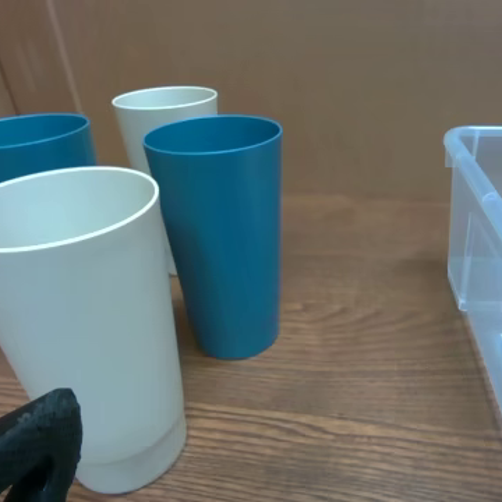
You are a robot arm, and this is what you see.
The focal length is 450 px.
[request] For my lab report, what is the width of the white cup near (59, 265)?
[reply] 79mm
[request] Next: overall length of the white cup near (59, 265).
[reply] 175mm
